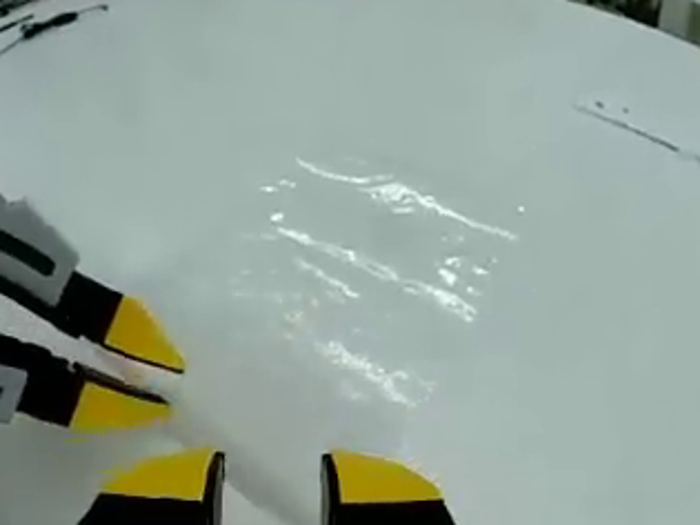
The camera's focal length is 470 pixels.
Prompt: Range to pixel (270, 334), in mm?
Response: Pixel (270, 334) sits about 235 mm away.

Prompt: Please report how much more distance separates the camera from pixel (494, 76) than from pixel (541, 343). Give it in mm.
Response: My estimate is 248 mm.

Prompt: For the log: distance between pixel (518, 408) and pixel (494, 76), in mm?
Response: Straight line: 395 mm.

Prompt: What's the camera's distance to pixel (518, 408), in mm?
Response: 206 mm.

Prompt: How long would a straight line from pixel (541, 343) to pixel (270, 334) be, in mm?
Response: Roughly 142 mm.

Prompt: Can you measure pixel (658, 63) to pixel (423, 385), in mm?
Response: My estimate is 687 mm.

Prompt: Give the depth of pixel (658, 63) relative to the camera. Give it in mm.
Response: 576 mm from the camera.

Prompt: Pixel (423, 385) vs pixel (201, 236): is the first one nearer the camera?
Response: Yes

